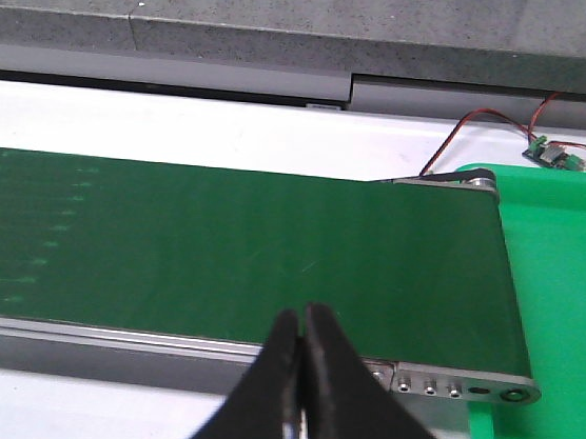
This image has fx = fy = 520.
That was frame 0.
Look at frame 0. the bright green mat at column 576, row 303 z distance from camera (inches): 16
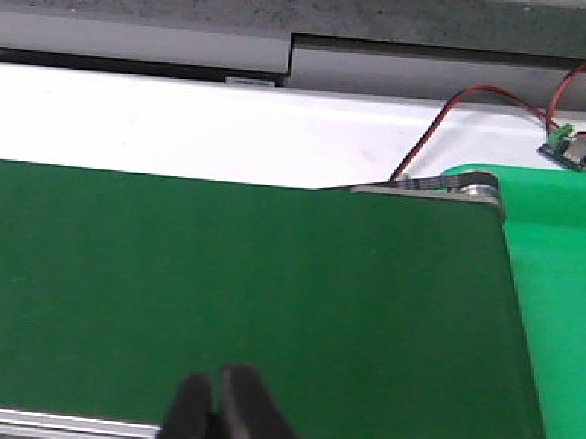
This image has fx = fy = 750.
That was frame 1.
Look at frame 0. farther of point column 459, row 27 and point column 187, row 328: point column 459, row 27
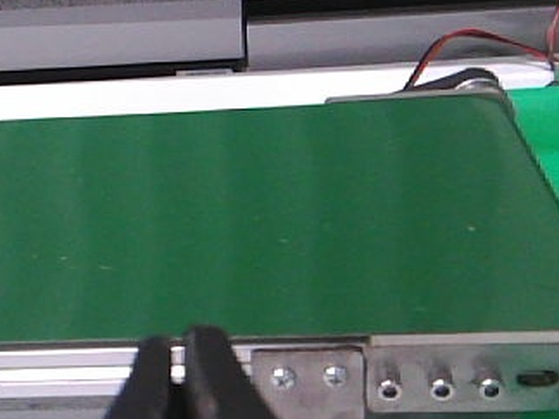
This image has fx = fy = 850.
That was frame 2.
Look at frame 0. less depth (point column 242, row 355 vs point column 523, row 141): point column 242, row 355
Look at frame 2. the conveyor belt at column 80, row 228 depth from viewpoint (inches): 12
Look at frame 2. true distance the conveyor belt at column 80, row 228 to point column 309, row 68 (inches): 12
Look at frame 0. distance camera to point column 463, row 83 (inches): 22
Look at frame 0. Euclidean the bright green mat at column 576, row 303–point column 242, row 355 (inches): 11
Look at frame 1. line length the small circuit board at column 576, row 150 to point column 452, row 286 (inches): 9
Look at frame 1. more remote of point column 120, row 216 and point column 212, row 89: point column 212, row 89
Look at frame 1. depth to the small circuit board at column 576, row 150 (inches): 22
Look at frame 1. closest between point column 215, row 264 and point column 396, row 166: point column 215, row 264
